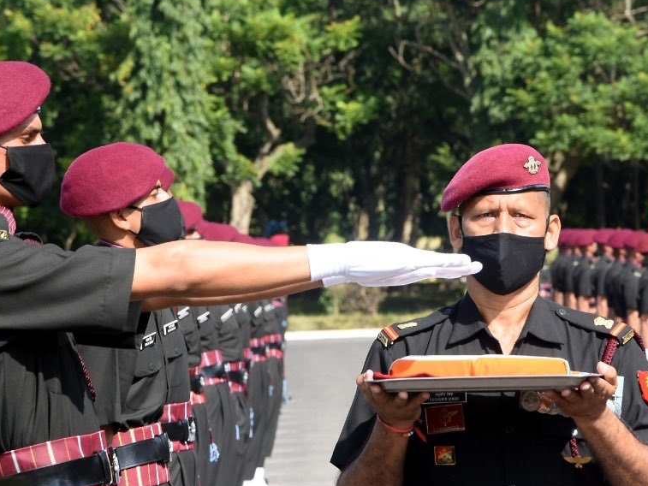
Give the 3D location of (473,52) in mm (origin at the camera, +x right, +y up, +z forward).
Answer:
(4149, 5275, 40376)

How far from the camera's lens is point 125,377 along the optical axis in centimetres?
529

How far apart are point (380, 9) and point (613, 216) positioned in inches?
469

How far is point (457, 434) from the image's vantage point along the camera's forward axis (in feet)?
12.3

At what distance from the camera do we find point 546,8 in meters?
40.9

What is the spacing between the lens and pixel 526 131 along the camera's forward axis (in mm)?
39208

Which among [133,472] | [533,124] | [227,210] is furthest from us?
[227,210]

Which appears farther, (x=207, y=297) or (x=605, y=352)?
(x=605, y=352)

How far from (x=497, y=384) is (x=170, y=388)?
3548 millimetres

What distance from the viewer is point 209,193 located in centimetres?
4783

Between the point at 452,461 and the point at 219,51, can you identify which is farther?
the point at 219,51

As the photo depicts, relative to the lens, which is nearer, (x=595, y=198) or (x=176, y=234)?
(x=176, y=234)

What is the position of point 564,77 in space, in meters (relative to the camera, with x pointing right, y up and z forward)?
(6.16, 4.24, 37.35)

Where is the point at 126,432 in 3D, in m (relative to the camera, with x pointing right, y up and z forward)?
(-0.77, -0.74, 5.63)

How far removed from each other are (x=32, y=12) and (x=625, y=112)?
1623cm

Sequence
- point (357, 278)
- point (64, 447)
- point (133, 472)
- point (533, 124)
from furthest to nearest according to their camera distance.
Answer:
point (533, 124) > point (133, 472) > point (64, 447) > point (357, 278)

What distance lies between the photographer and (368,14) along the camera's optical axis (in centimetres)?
4308

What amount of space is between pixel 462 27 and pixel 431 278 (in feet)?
125

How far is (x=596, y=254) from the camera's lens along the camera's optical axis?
23.6m

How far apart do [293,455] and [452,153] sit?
104 feet

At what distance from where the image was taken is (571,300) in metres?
22.5

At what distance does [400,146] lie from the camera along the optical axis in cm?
4922

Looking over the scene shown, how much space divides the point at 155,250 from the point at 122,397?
237cm
